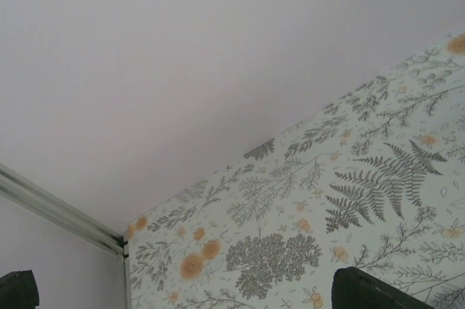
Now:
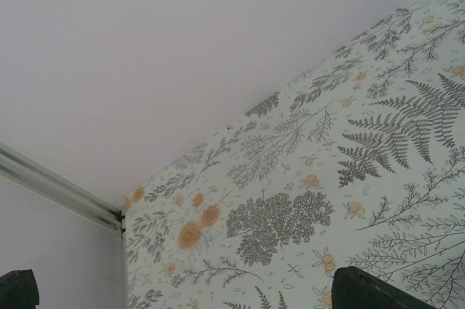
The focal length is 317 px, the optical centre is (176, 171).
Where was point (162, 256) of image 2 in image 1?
[165, 285]
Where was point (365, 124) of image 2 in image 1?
[349, 178]
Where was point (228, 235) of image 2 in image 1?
[228, 268]
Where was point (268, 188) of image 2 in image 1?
[264, 228]
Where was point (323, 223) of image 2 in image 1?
[312, 264]
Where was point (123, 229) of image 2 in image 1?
[126, 255]
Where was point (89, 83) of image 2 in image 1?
[106, 126]
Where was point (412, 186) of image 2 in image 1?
[387, 238]
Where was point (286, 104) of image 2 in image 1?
[281, 151]
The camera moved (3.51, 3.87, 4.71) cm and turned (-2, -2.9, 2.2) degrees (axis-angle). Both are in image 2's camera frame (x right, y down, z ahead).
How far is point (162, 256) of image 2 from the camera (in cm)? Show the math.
Match in image 1: (165, 285)
Lens distortion: small
Corrected for the turn = (165, 285) rotated by (2, 2.9, -2.2) degrees = (185, 273)
Shift in x = 185 - 162 = 23 px
Pixels from centre = 185 - 176 = 9 px
Depth = (focal length * move right - pixels from centre * move ahead) / shift = (317 * 3.51 - 9 * 4.71) / 23 = (1112.67 - 42.39) / 23 = 1070.28 / 23 = 46.5 cm
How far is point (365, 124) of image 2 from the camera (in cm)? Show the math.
Match in image 1: (349, 178)
Lens distortion: small
Corrected for the turn = (349, 178) rotated by (2, 2.9, -2.2) degrees = (370, 160)
Shift in y = 160 - 124 = 36 px
Pixels from centre = 160 - 171 = -11 px
Depth = (focal length * move down - pixels from centre * move ahead) / shift = (317 * 3.87 - (-11) * 4.71) / 36 = (1226.79 - (-51.81)) / 36 = 1278.6 / 36 = 35.5 cm
